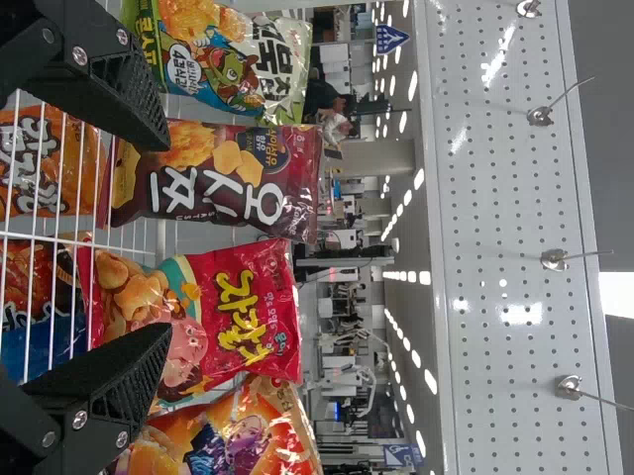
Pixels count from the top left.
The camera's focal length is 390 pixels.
How far does the camera sit from the Gkobukchip @ [220, 58], in cm? -> Estimated at 45.3 centimeters.
Compared with the spot at [428, 196], is the spot at [216, 379] closer to the camera? Return a boolean. -> true
how far is the spot at [469, 209] from the Gkobukchip @ [220, 58] in real life
[cm] -> 34.4 centimeters
what is distance between the spot at [153, 215] and the spot at [569, 378]
[cm] -> I'd say 49.6 centimeters.
What's the distance from my viewpoint to the spot at [502, 179], in cm? -> 46.9 centimeters.
